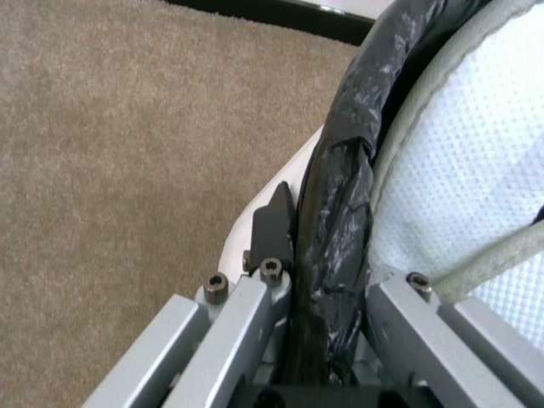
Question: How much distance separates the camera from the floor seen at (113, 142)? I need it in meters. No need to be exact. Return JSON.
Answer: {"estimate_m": 0.42}

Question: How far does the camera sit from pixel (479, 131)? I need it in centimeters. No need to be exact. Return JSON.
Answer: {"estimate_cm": 13}

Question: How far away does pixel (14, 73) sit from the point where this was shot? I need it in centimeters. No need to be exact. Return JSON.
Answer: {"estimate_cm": 41}

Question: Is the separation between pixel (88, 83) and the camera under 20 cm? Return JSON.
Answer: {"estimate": false}

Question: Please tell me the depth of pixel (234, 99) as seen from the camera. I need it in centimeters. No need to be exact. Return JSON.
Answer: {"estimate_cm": 50}

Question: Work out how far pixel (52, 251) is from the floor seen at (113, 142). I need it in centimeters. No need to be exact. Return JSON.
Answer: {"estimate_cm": 14}

